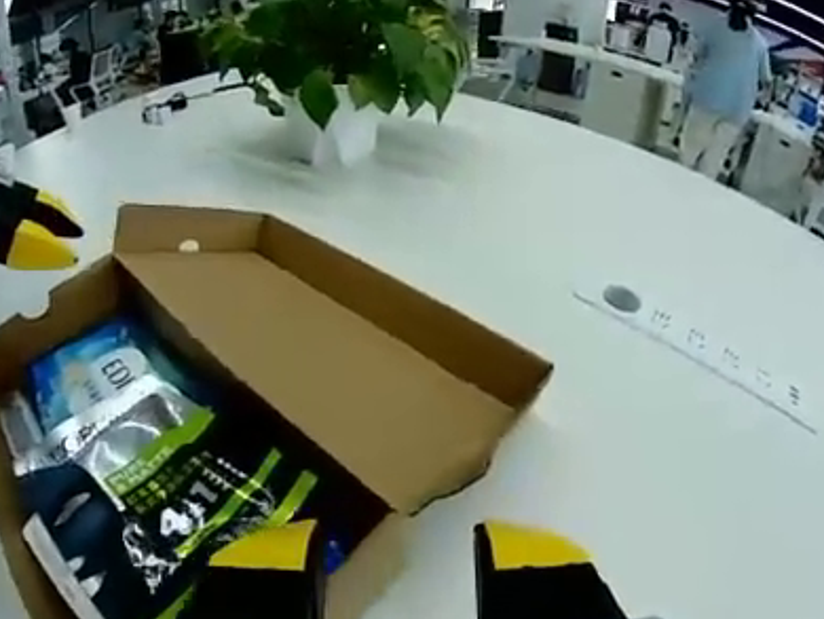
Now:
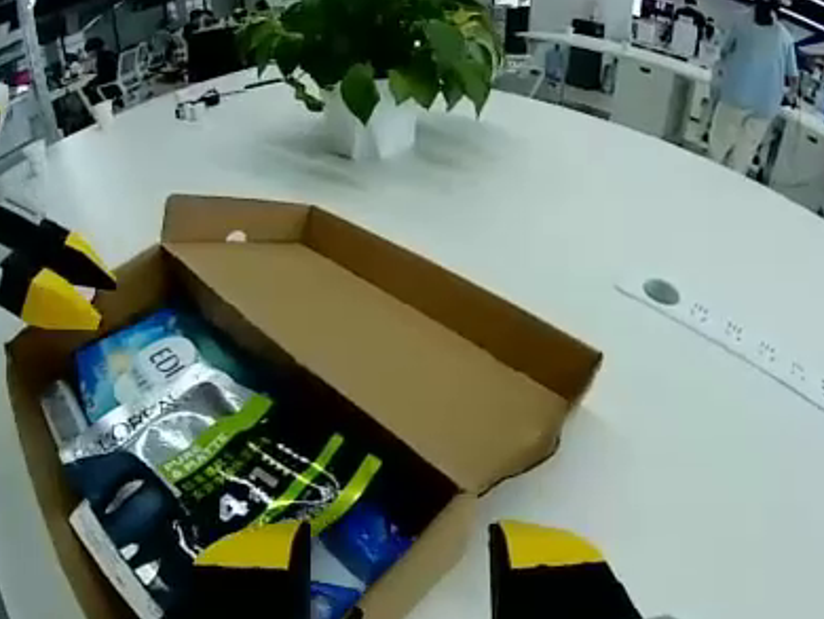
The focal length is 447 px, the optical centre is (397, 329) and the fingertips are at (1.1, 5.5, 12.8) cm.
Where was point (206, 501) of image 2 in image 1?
[148, 515]
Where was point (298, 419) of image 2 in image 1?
[238, 433]
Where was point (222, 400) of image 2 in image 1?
[167, 413]
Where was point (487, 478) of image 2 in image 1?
[418, 498]
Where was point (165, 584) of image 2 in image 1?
[109, 596]
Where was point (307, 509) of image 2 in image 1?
[244, 526]
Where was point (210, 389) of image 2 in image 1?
[156, 402]
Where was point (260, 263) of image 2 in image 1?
[212, 273]
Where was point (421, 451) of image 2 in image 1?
[353, 469]
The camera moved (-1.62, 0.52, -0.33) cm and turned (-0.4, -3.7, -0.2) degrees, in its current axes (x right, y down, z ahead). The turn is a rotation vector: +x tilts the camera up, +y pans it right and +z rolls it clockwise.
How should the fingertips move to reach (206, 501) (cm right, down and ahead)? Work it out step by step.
Same point in image 1: (148, 515)
Lens distortion: too large to triangulate
Depth ≈ 18.1 cm
Right of the camera ≈ -8.8 cm
Down from the camera ≈ 8.0 cm
From the fingertips = (right, down, depth) - fingertips = (-8.8, 8.0, 18.1) - (1.1, 5.5, 12.8) = (-9.9, 2.5, 5.3) cm
Between the fingers? no
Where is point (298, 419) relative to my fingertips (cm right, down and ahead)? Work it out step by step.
Same point in image 1: (238, 433)
Lens distortion: too large to triangulate
Depth ≈ 22.6 cm
Right of the camera ≈ -5.2 cm
Down from the camera ≈ 4.7 cm
From the fingertips = (right, down, depth) - fingertips = (-5.2, 4.7, 22.6) - (1.1, 5.5, 12.8) = (-6.3, -0.8, 9.8) cm
Between the fingers? no
